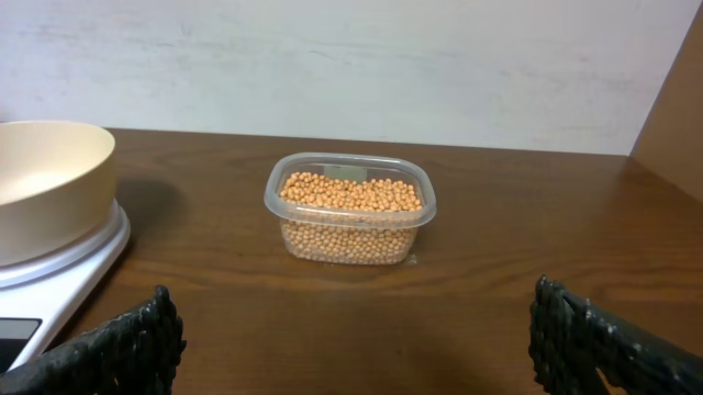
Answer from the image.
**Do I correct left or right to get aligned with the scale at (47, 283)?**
left

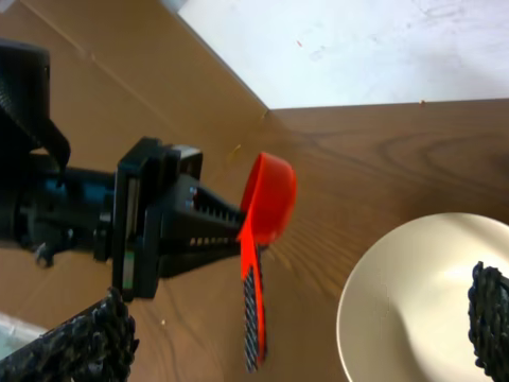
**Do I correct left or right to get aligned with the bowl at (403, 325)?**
right

